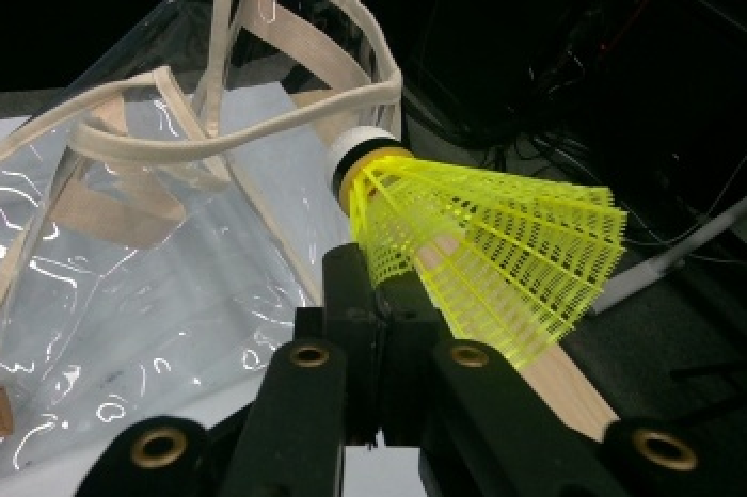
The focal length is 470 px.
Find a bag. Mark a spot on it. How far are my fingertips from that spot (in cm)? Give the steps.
Where the fingertips would meet: at (360, 282), depth ~ 11.2 cm
Bag: at (137, 314), depth ~ 32.8 cm
Forward = object depth - fingertip depth = 32.8 - 11.2 = 21.6 cm
Right of the fingertips ~ -14.1 cm
Down from the fingertips ~ 3.6 cm
Total distance = sqrt(forward**2 + right**2 + down**2) = sqrt(21.6**2 + (-14.1)**2 + 3.6**2) = 26.0 cm
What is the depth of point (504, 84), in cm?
146.1
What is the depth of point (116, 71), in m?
0.31
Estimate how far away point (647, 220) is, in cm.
155.3
